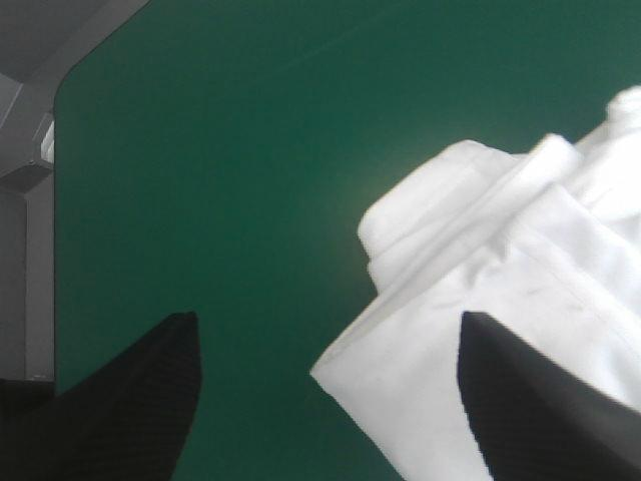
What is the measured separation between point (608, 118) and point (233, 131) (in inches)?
9.25

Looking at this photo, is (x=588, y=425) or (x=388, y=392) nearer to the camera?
(x=588, y=425)

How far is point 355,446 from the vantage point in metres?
0.229

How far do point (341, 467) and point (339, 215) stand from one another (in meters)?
0.124

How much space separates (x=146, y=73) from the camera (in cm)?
41.6

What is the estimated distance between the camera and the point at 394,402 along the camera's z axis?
16.0 cm

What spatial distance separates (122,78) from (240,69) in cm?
13.9

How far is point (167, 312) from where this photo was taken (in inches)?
12.57

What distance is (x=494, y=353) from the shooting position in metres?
0.099

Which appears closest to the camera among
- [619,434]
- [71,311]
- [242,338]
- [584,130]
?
[619,434]

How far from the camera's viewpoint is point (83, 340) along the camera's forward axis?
0.353 metres

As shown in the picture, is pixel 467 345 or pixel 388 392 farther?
pixel 388 392

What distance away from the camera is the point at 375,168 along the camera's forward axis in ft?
0.887

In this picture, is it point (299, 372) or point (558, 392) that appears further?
point (299, 372)

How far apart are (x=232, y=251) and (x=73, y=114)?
0.255m

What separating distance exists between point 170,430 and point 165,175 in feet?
0.921

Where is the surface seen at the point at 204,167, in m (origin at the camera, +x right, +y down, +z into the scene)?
(-0.079, -0.034, 0.343)

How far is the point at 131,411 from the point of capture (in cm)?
8.5

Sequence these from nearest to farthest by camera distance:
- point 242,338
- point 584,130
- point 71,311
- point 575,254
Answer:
point 575,254, point 584,130, point 242,338, point 71,311

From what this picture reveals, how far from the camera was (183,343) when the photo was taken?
0.359ft

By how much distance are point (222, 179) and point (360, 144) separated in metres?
0.102

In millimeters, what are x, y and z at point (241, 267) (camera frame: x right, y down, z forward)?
(-47, 30, 298)

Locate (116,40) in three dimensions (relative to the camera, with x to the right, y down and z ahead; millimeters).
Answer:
(-186, -162, 459)
